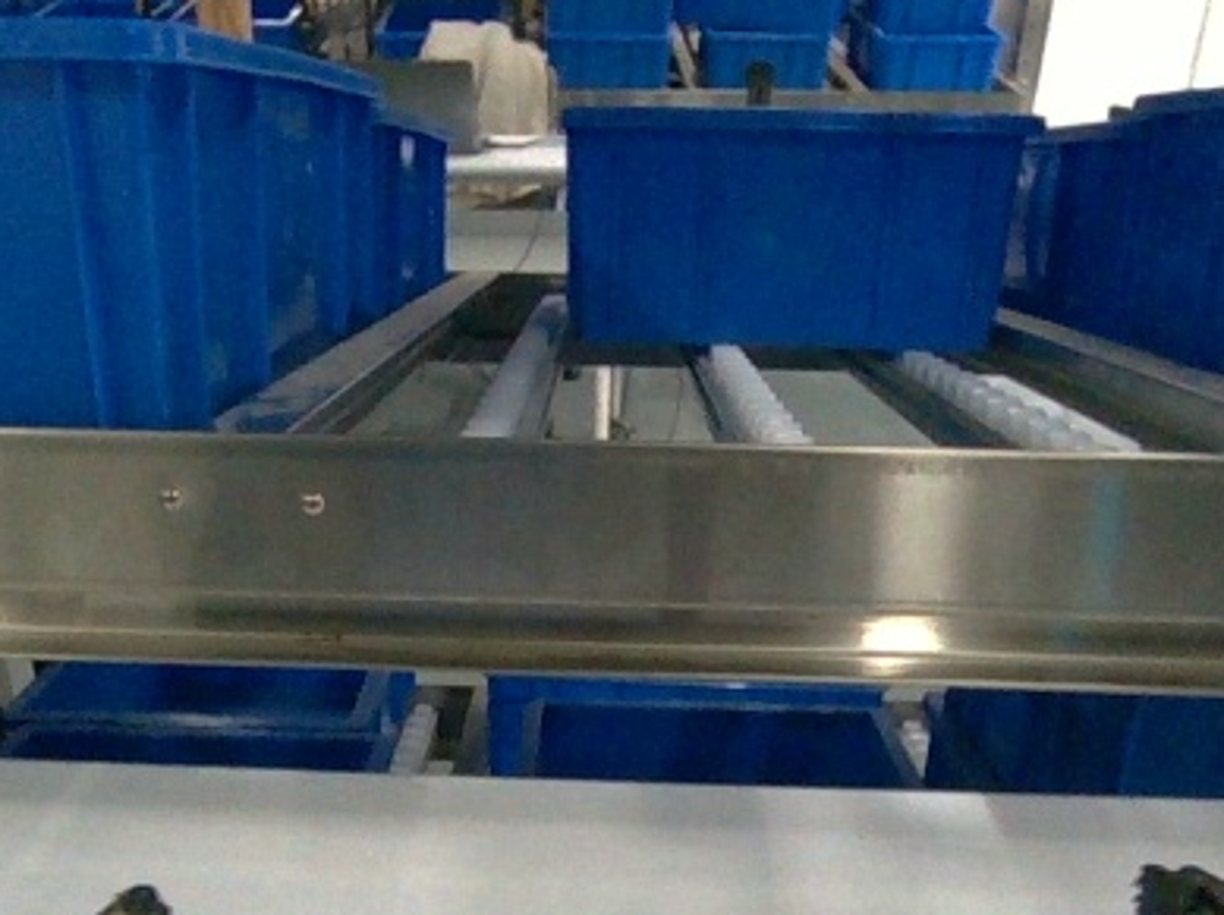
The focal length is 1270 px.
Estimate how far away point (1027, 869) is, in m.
0.54
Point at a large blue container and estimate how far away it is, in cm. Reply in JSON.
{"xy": [703, 209], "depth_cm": 92.1}
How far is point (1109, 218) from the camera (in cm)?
92.2
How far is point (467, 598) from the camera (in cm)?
51.5
